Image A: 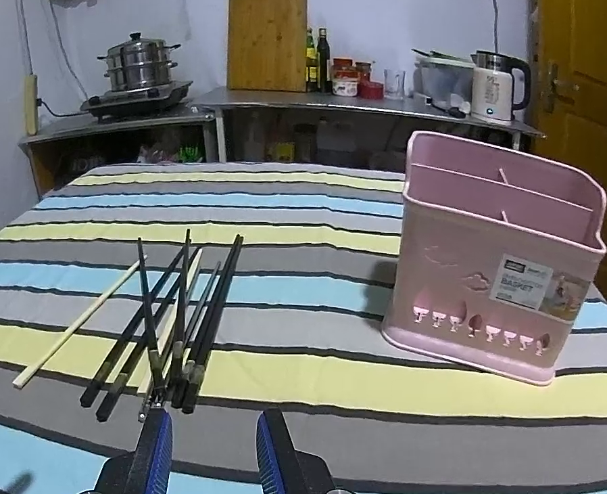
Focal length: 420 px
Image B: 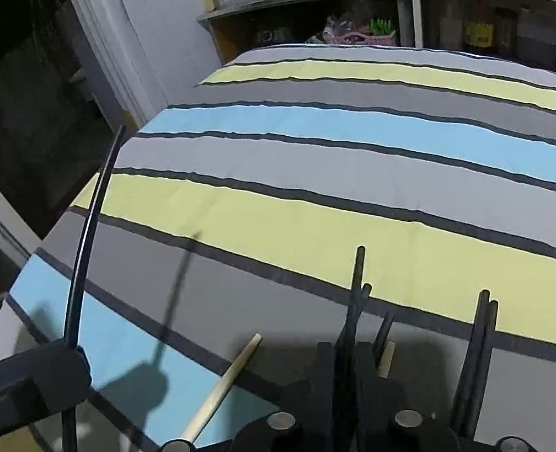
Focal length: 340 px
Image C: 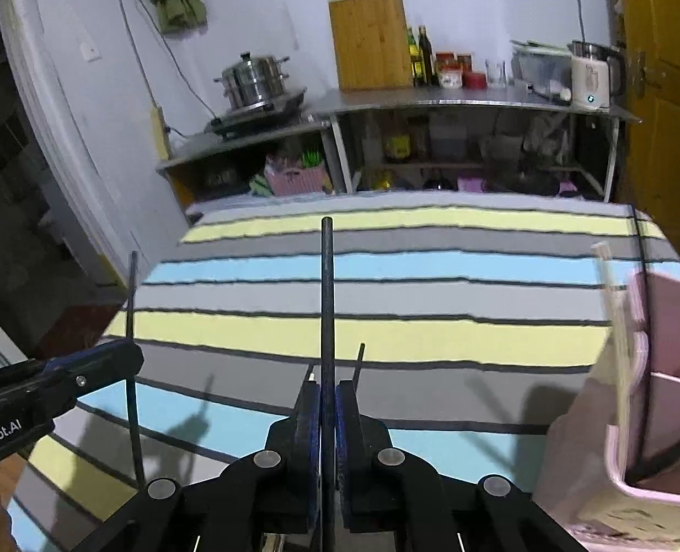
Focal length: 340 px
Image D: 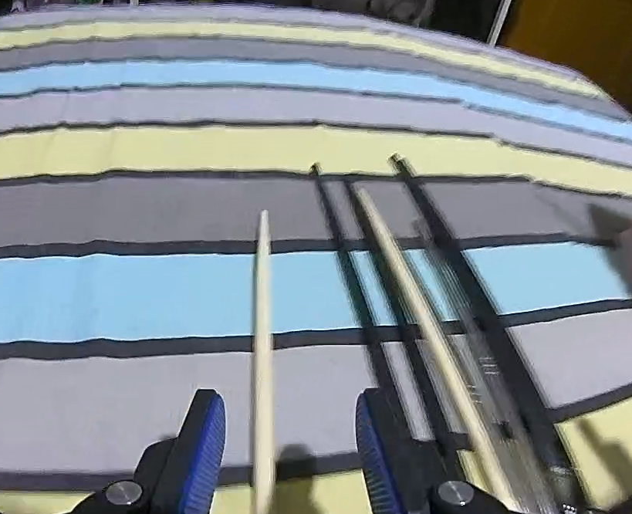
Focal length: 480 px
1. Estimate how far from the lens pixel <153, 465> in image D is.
84 mm
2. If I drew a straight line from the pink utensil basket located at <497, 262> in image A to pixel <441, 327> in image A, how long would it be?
65 mm
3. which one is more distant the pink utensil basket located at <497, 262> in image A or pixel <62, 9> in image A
pixel <62, 9> in image A
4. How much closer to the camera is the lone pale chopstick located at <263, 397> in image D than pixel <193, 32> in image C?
1057 mm
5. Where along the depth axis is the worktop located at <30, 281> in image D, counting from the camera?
173 mm
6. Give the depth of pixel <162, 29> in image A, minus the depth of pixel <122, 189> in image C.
478 mm
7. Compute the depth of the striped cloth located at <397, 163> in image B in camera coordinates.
190 mm
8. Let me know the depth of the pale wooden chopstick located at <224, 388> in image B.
130 mm
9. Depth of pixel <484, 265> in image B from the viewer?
129 mm
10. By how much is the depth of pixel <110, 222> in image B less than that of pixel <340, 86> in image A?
1280 mm
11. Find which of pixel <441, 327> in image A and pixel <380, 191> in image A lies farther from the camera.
pixel <380, 191> in image A
